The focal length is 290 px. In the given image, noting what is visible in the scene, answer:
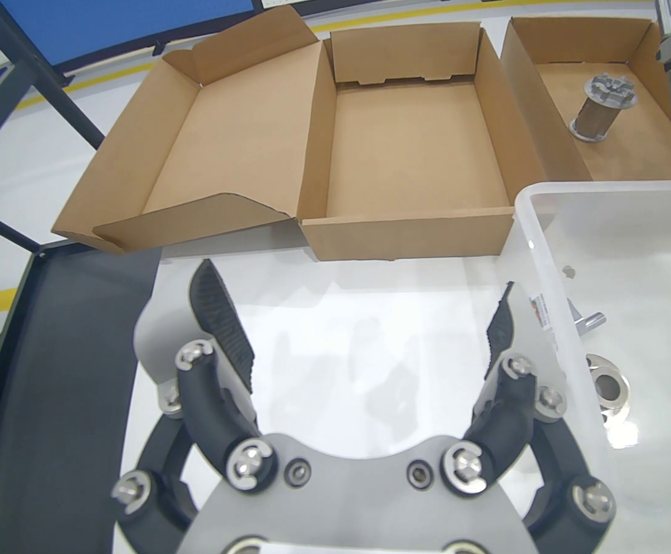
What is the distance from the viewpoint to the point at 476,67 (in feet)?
1.261

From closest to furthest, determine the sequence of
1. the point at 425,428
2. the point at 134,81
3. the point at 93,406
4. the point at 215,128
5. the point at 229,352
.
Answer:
the point at 229,352 < the point at 425,428 < the point at 93,406 < the point at 215,128 < the point at 134,81

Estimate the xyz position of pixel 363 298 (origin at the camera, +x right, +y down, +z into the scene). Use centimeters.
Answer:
(2.7, 2.0, 28.1)

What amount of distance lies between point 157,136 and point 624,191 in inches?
18.95

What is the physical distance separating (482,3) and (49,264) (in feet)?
3.958

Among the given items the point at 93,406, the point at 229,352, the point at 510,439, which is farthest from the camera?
the point at 93,406

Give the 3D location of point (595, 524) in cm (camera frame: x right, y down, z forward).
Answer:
(5.6, 5.4, 5.6)

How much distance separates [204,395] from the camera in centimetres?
7.7

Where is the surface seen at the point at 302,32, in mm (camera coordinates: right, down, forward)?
(-43, -313, 359)

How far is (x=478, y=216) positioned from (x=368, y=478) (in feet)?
0.700

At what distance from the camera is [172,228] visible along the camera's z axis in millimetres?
266

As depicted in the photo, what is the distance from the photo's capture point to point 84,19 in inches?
33.14

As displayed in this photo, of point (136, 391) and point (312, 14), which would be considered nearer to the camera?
point (136, 391)

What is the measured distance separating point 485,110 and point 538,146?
9.5 centimetres

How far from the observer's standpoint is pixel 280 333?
0.277 m

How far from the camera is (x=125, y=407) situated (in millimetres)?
289

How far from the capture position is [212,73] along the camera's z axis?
1.328 ft

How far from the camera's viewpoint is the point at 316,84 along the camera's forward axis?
33.8 cm

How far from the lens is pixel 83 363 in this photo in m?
0.325

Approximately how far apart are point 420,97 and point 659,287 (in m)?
0.357

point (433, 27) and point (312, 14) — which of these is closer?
point (433, 27)

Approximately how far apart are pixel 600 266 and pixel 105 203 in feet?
1.649

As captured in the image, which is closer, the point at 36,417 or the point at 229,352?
the point at 229,352
